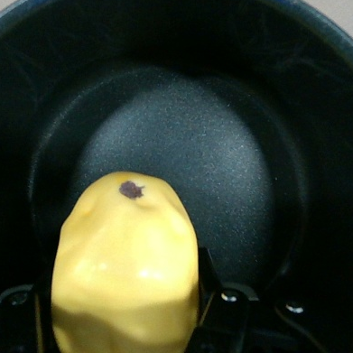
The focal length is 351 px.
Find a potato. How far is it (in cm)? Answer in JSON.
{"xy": [124, 262], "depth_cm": 10.5}
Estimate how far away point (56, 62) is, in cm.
15.6
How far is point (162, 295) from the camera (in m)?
0.105
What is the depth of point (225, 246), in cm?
18.7
